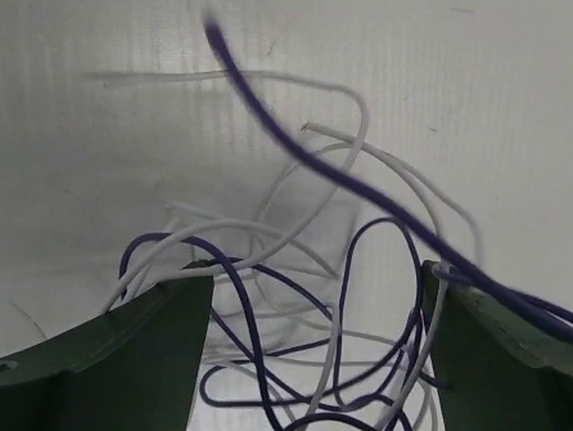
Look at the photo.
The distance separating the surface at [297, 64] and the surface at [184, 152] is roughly 1.8 inches.
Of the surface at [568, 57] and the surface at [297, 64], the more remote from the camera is the surface at [568, 57].
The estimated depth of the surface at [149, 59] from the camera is 5.6 inches.
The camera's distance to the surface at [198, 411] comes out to 7.1 inches.
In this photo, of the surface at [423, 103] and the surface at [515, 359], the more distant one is the surface at [423, 103].
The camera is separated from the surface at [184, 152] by 6.0 inches.
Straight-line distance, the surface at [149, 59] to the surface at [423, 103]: 3.8 inches.
